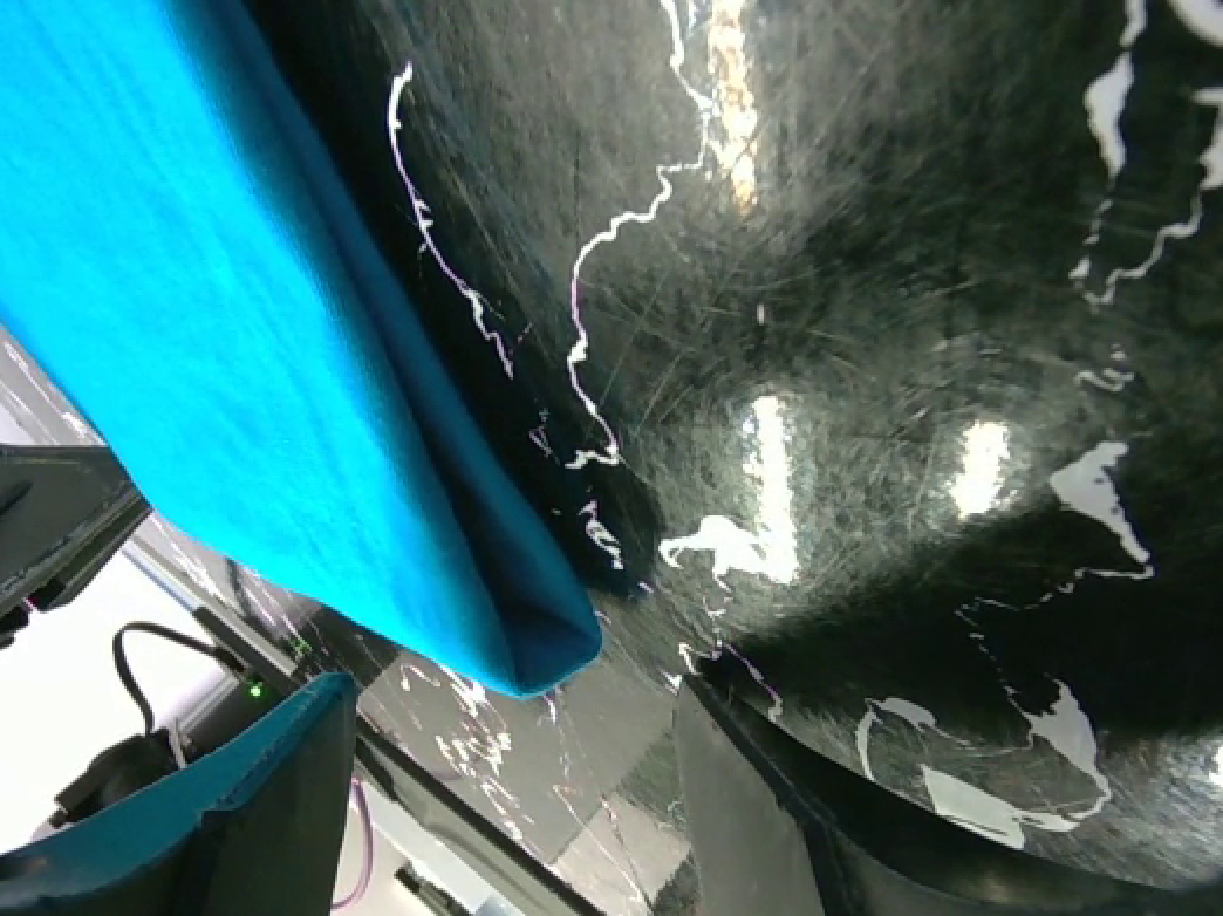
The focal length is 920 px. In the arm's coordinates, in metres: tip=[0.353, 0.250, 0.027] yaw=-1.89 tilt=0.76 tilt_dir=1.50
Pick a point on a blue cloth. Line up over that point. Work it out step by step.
Blue cloth: at (106, 160)
Spot straight below the gripper: (595, 606)
Gap right in the image: about -0.083 m
Gap up in the image: about 0.056 m
Image right, in the arm's axes = (cos(yaw), sin(yaw)) = (cos(-1.89), sin(-1.89)) = (-0.314, -0.949)
Image up, in the arm's axes = (-sin(yaw), cos(yaw)) = (0.949, -0.314)
Move = gap right * image right + gap up * image up = -0.083 * (-0.314, -0.949) + 0.056 * (0.949, -0.314) = (0.079, 0.061) m
New position = tip + move = (0.353, 0.250) + (0.079, 0.061) = (0.432, 0.311) m
Length of the move = sqrt(0.079^2 + 0.061^2) = 0.100 m
Lined up before moving (within 0.02 m)? 0.100 >= 0.02, so no
